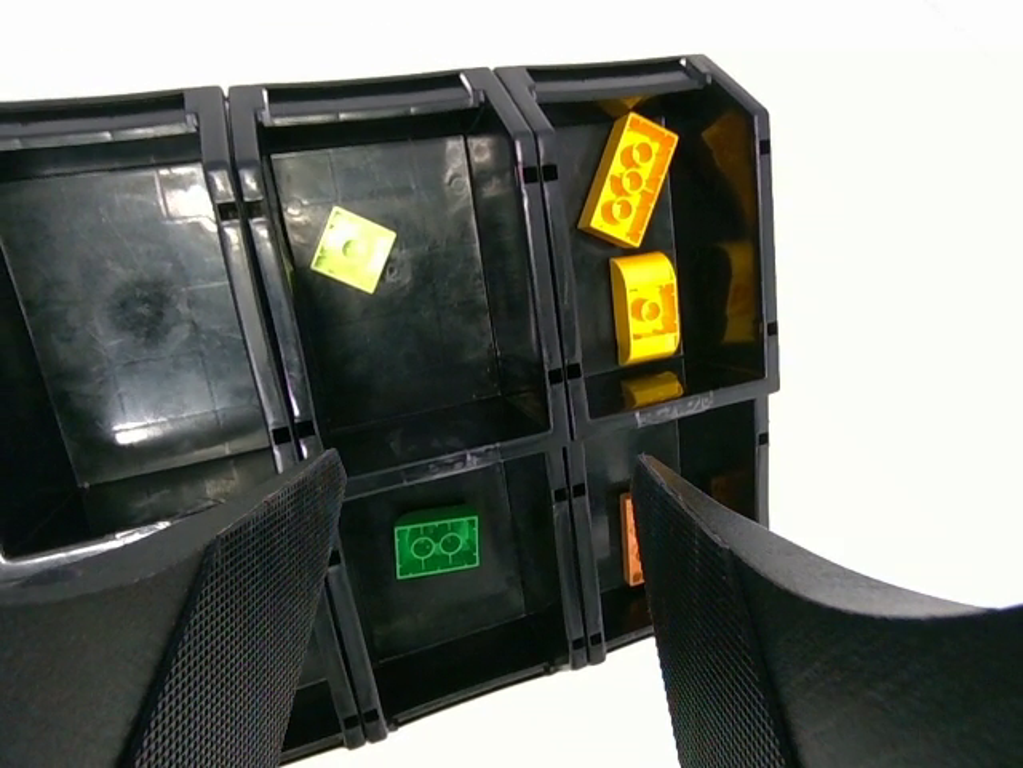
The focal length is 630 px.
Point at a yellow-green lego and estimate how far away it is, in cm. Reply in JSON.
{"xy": [354, 250], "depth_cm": 30.2}
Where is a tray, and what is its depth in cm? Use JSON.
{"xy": [558, 386], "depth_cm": 29.0}
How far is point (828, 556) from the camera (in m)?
0.486
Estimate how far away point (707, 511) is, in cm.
10.6
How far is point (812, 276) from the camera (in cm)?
42.0
